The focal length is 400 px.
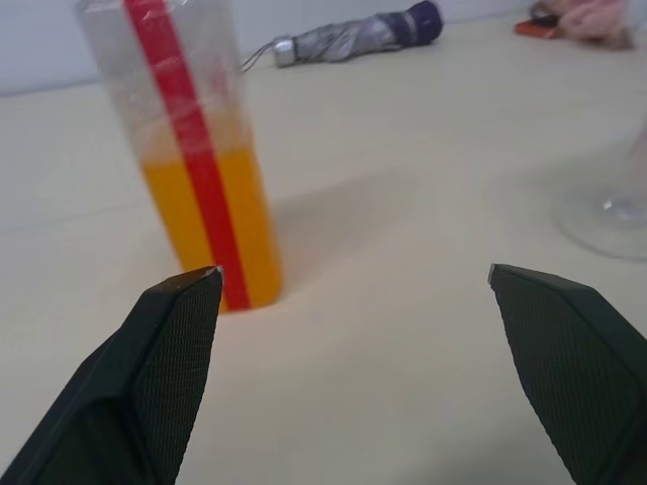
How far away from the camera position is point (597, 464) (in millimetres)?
66

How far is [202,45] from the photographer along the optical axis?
0.421ft

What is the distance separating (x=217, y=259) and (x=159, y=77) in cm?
7.5

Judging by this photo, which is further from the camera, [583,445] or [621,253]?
[621,253]

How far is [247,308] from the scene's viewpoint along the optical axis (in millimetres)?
197

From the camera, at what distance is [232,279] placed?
182 millimetres

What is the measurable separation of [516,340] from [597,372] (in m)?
0.03

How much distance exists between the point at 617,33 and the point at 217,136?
541 millimetres

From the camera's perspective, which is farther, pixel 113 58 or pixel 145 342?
pixel 113 58

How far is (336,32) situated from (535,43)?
0.27m

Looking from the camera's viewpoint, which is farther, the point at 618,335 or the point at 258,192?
the point at 258,192

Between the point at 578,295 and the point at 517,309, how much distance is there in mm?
18

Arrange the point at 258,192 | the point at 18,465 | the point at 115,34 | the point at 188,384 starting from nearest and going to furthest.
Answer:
1. the point at 18,465
2. the point at 188,384
3. the point at 115,34
4. the point at 258,192

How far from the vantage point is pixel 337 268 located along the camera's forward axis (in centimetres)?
21.7

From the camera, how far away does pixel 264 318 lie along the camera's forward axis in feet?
0.65

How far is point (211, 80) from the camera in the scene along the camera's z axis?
13.4 centimetres

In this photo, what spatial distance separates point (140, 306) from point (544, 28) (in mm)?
668

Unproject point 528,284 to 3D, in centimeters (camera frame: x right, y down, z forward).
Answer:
(4.4, 0.8, 8.7)

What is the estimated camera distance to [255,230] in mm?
171

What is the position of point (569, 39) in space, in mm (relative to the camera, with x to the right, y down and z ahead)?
(325, -277, 539)

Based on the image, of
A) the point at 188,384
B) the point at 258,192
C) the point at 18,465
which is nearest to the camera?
the point at 18,465

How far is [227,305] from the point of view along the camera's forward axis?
194mm

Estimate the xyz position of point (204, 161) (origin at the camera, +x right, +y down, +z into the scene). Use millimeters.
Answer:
(-45, -31, 148)
